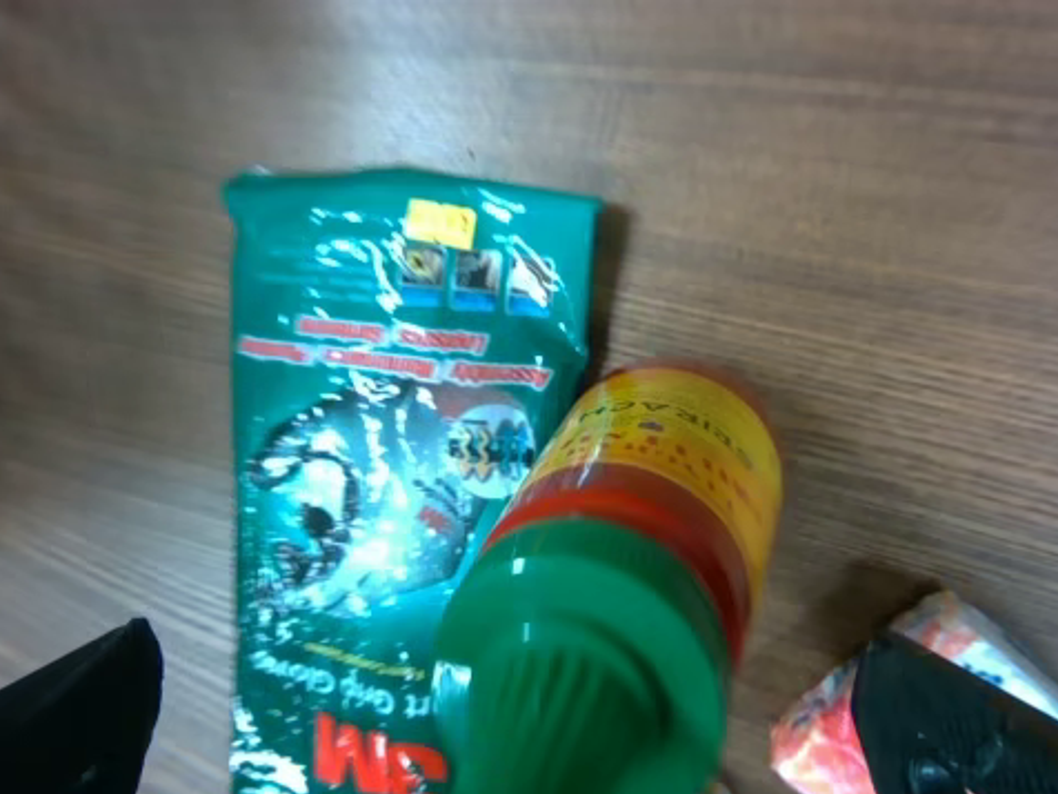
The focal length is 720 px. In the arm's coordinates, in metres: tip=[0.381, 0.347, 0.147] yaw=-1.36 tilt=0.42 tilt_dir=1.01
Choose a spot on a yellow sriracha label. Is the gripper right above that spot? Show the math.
Yellow sriracha label: at (659, 421)
Where the gripper would land: (539, 611)
Error right in the picture ~ 0.010 m
Error up in the picture ~ 0.020 m
Picture right, in the arm's axes = (cos(yaw), sin(yaw)) = (cos(-1.36), sin(-1.36)) = (0.209, -0.978)
Picture up, in the arm's axes = (-sin(yaw), cos(yaw)) = (0.978, 0.209)
Move = error right * picture right + error up * picture up = 0.010 * (0.209, -0.978) + 0.020 * (0.978, 0.209) = (0.022, -0.006) m
Target = tip + move = (0.381, 0.347) + (0.022, -0.006) = (0.403, 0.341) m
Length of the move = sqrt(0.022**2 + (-0.006)**2) = 0.023 m
Lined up (within 0.02 m)? 0.023 >= 0.02, so no
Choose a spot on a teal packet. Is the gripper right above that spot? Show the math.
Teal packet: at (412, 270)
Where the gripper would land: (539, 611)
Error right in the picture ~ -0.075 m
Error up in the picture ~ 0.056 m
Picture right, in the arm's axes = (cos(yaw), sin(yaw)) = (cos(-1.36), sin(-1.36)) = (0.209, -0.978)
Picture up, in the arm's axes = (-sin(yaw), cos(yaw)) = (0.978, 0.209)
Move = error right * picture right + error up * picture up = -0.075 * (0.209, -0.978) + 0.056 * (0.978, 0.209) = (0.039, 0.085) m
Target = tip + move = (0.381, 0.347) + (0.039, 0.085) = (0.420, 0.432) m
Length of the move = sqrt(0.039**2 + 0.085**2) = 0.094 m
Lined up (within 0.02 m)? 0.094 >= 0.02, so no
